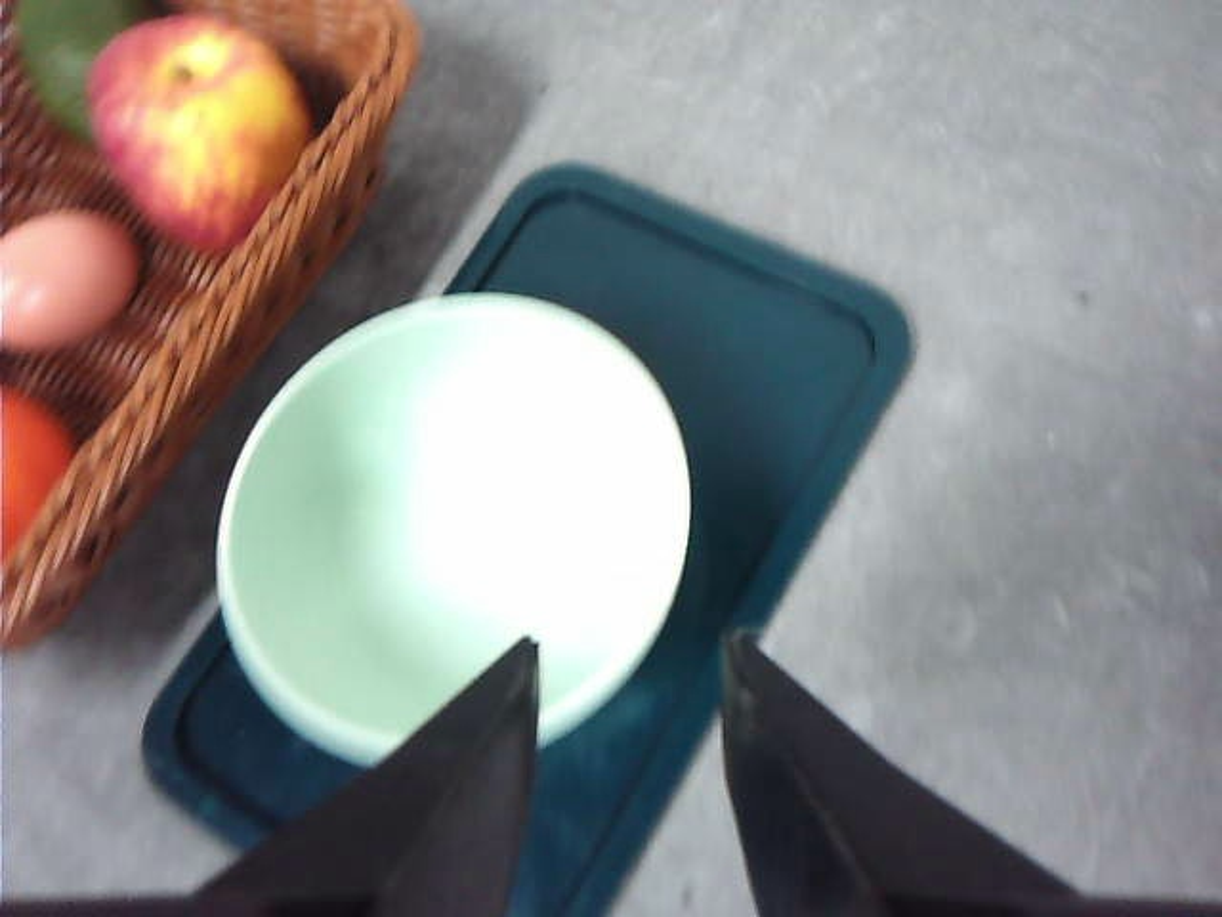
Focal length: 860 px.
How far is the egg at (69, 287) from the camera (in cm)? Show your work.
Actual size ≈ 4.7 cm
Edge pixels: (69, 211), (69, 342)
Apparent size = 342 − 211 = 131 px
Distance from the camera = focal length × actual size / apparent size = 860 × 4.7 / 131 = 30.9 cm
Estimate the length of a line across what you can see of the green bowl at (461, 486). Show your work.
Actual size ≈ 13.1 cm
Edge pixels: (218, 552), (688, 496)
Apparent size = √((688 − 218)² + (552 − 496)²) = 473 px
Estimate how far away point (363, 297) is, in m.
0.337
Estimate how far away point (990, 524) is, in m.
0.281
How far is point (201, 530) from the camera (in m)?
0.315
